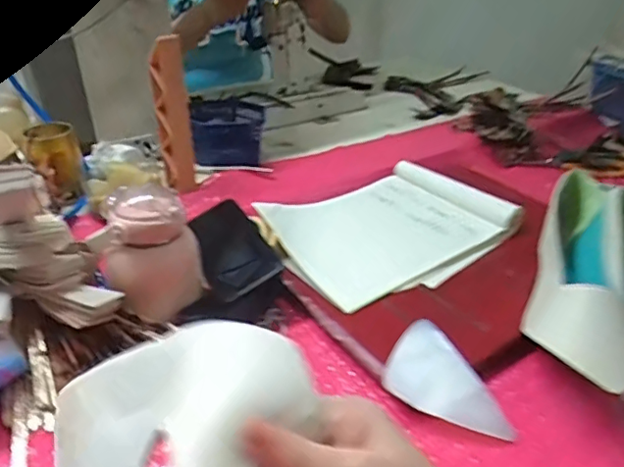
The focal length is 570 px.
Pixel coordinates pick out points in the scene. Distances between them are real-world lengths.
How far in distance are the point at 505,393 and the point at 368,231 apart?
0.287m

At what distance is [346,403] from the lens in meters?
0.256

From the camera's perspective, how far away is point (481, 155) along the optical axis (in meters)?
0.971

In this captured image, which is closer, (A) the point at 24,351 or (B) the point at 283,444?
(B) the point at 283,444

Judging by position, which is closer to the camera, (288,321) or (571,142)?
(288,321)

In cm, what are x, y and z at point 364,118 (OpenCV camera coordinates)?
(10.2, -22.5, 111.0)

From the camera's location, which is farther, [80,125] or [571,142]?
[571,142]

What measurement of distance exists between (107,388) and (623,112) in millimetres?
1063

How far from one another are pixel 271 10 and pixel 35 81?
461mm

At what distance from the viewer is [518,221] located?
713 millimetres

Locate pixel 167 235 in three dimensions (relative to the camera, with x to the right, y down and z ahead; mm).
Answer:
(-140, 2, 552)

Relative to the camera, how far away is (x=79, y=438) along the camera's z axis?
0.311 m

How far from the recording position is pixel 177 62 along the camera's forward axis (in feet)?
2.251

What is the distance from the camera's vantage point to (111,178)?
2.476ft

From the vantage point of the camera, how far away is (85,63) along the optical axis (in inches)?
32.34

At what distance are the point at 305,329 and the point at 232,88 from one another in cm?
72.2

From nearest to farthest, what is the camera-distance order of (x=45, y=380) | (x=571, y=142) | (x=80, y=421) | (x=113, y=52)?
(x=80, y=421), (x=45, y=380), (x=113, y=52), (x=571, y=142)

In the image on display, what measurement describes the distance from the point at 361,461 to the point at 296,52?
972 mm

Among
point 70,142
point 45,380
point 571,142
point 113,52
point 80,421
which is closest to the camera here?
point 80,421

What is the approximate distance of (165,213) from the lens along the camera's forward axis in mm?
536

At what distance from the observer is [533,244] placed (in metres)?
0.710

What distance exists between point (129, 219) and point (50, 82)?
0.401m

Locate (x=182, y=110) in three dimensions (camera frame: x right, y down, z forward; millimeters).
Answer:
(-161, -153, 709)
